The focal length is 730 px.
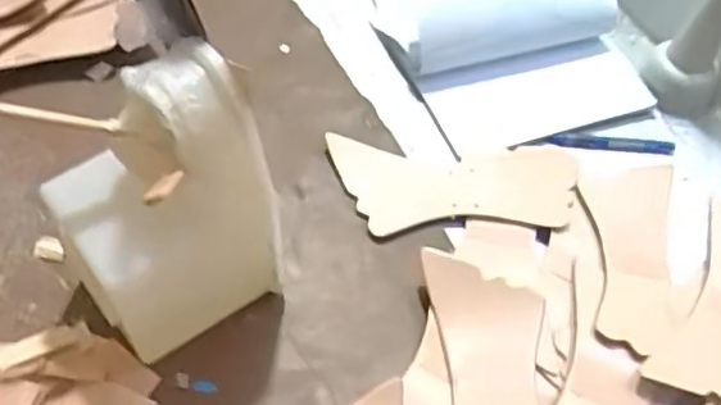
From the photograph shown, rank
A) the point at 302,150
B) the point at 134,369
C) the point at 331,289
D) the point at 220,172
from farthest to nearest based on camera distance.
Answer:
the point at 302,150, the point at 331,289, the point at 134,369, the point at 220,172

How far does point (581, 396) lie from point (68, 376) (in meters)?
0.351

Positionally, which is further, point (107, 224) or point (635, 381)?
point (635, 381)

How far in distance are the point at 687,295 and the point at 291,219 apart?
0.318 m

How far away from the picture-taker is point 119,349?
50.8 cm

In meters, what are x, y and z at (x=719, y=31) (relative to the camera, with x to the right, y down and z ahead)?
(0.327, -0.156, 0.663)

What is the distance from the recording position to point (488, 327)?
52.4 cm

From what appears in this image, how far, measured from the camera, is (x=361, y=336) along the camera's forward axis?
0.534 metres

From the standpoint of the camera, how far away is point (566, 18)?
2.296 ft

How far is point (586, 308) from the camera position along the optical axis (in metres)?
0.546

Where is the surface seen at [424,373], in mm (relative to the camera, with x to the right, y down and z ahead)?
(45, 120, 511)

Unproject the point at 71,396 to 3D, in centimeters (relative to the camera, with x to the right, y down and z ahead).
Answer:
(-18.6, 12.5, 46.8)

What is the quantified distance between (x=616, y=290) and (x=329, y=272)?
0.223 metres

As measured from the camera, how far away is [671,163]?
2.146 feet

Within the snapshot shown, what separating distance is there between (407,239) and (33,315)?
0.284 meters

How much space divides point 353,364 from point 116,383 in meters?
0.163

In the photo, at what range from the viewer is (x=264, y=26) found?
71.2 centimetres

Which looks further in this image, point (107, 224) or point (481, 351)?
point (481, 351)

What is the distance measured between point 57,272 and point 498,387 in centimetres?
33.7

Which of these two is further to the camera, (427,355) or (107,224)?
(427,355)

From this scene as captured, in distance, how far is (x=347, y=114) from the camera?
2.178 ft

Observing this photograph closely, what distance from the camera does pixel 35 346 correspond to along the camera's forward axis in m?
0.497

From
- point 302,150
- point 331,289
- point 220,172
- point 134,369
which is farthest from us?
point 302,150
